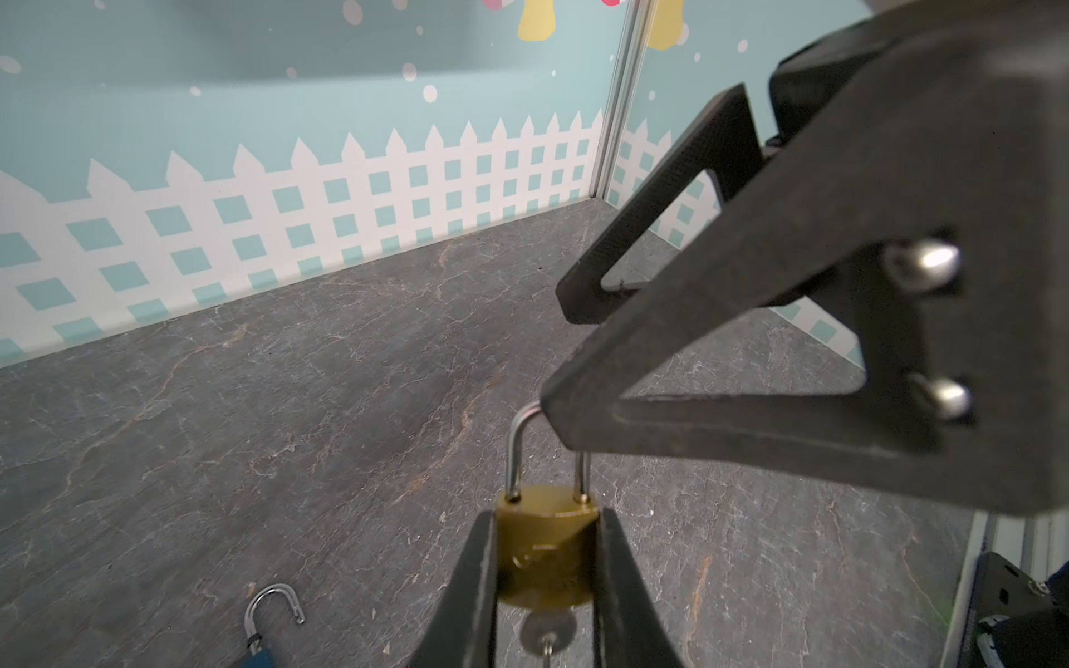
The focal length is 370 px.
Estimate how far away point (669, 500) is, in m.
0.370
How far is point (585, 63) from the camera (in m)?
0.670
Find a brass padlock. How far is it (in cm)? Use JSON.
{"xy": [547, 516], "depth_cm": 8.4}
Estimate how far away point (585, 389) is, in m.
0.074
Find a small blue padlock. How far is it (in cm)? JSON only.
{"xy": [287, 592], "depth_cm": 27.6}
